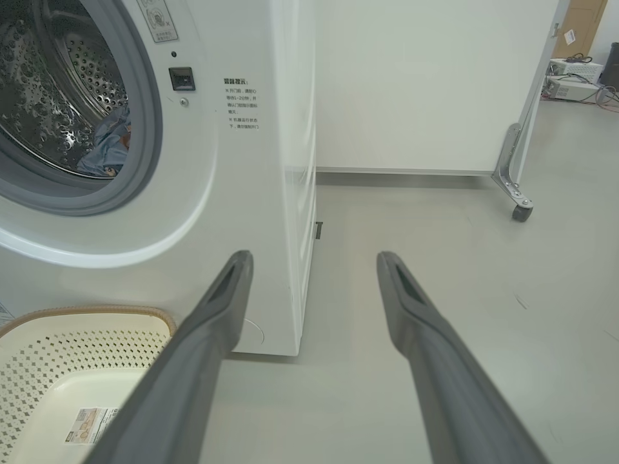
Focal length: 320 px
Query: Is the distance from the camera to the spot at pixel (272, 238) greater than the distance to the spot at pixel (45, 17)? Answer yes or no.
Result: No
Query: Camera-to-steel drum near (19, 73) range? Measure in cm.
Result: Approx. 61.7 centimetres
Query: Tell me the distance from the viewpoint to the spot at pixel (519, 359). Measure in cm.
Result: Approx. 56.2 centimetres
Query: How far would I have to move to get from the steel drum near (19, 73) to the spot at pixel (272, 414) in a straight line? Measure in cm.
Result: Approx. 82.0 centimetres
Query: Who's closer to the camera, the spot at pixel (596, 165) or the spot at pixel (271, 307)?
Result: The spot at pixel (271, 307)
Query: how far away is the spot at pixel (272, 414) from the camera in this shot
Measure in cm.
Result: Approx. 49.5 centimetres
Query: What's the camera depth reading for the spot at pixel (227, 90)? Measure in cm.
Result: Approx. 30.7 centimetres
